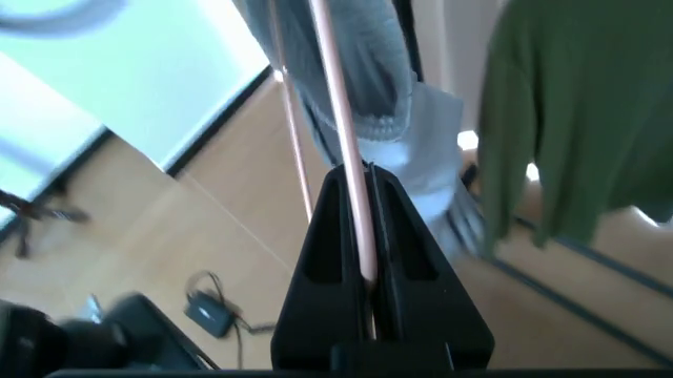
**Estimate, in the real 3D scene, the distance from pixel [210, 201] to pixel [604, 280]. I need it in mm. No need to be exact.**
1537 millimetres

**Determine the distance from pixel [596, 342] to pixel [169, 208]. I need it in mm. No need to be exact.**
1783 millimetres

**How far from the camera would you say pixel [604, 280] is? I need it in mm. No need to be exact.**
901 millimetres

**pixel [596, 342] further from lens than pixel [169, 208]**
no

